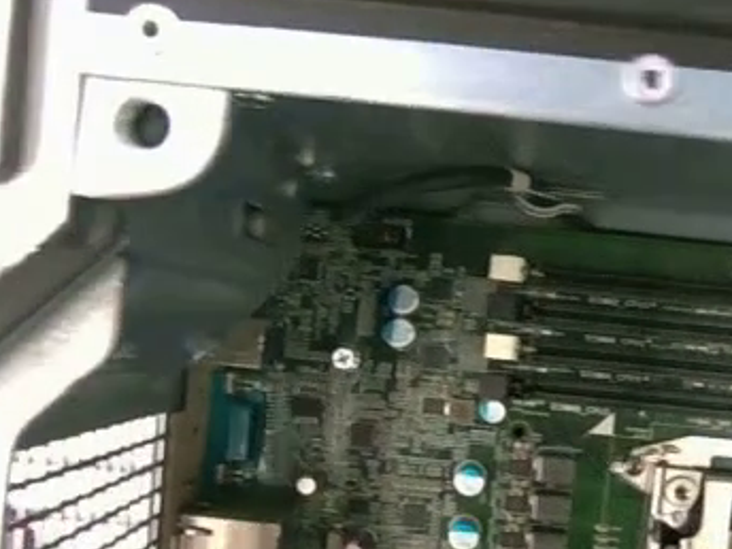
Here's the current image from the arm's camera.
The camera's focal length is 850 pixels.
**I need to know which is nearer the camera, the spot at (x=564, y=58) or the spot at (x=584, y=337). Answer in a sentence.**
Weighing the spot at (x=564, y=58) against the spot at (x=584, y=337) for camera distance, the nearer is the spot at (x=564, y=58).

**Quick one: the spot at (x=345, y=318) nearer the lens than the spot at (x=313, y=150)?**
no

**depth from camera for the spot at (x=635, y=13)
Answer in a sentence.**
The range from the camera to the spot at (x=635, y=13) is 3.2 in.

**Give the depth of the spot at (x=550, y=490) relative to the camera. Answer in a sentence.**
From the viewpoint of this photo, the spot at (x=550, y=490) is 8.8 in away.

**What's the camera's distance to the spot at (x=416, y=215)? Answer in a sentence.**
Judging by eye, the spot at (x=416, y=215) is 9.2 in from the camera.

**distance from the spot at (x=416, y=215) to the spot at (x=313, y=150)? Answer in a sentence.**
The spot at (x=416, y=215) and the spot at (x=313, y=150) sit about 2.9 in from each other.

